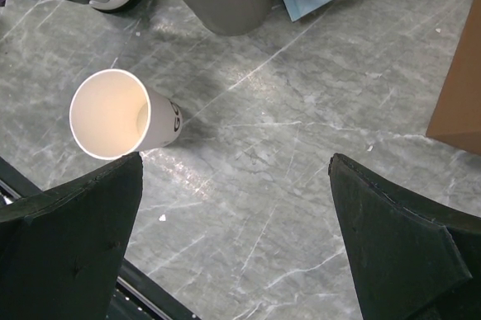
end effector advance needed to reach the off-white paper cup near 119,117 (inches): 6
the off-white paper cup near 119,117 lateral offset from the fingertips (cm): 14 to the left
